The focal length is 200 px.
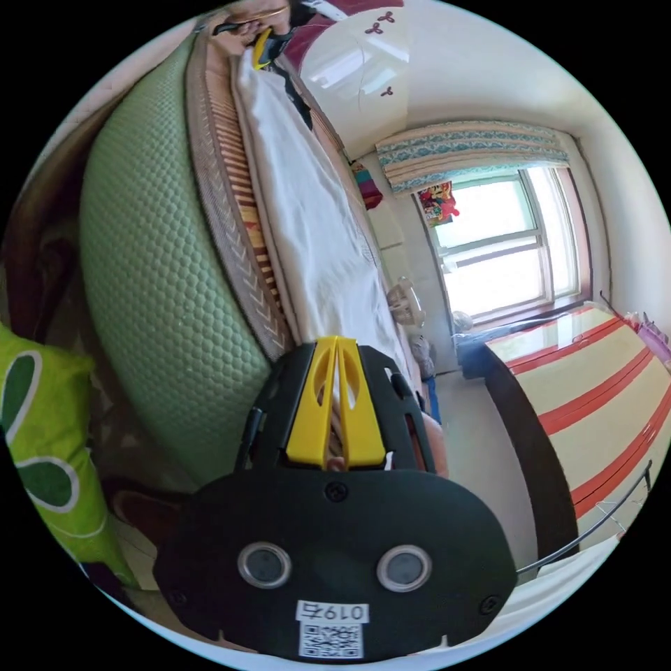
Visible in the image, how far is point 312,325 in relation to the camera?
199 millimetres

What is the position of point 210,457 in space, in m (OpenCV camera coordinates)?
(-0.114, 0.103, 0.131)

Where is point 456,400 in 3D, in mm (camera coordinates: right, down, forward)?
(1400, 741, 2056)

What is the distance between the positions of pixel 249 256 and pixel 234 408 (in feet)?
0.429

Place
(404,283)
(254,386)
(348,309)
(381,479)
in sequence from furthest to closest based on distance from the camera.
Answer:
1. (404,283)
2. (348,309)
3. (254,386)
4. (381,479)

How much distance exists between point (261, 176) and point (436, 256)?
7.590 feet

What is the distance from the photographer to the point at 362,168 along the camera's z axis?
1.694 meters

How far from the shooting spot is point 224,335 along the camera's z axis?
13.6cm

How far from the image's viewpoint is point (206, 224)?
0.123m

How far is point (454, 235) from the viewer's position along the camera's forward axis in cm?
202.8

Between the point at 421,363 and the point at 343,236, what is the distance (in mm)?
1997

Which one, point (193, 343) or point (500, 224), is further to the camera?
point (500, 224)

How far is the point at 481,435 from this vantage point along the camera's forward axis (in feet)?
4.925

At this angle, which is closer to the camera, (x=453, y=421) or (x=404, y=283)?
(x=404, y=283)

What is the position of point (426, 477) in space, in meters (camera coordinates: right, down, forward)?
(0.026, 0.041, 0.047)

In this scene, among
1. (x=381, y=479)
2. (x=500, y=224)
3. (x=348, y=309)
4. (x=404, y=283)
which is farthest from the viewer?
(x=500, y=224)

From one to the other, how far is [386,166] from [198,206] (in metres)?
2.263

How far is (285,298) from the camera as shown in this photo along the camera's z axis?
0.187 m

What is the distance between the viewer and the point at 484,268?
2117 mm

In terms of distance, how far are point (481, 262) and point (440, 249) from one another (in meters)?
0.668

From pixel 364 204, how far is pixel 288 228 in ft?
6.955

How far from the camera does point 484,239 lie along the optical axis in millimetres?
1952

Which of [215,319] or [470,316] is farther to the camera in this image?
[470,316]
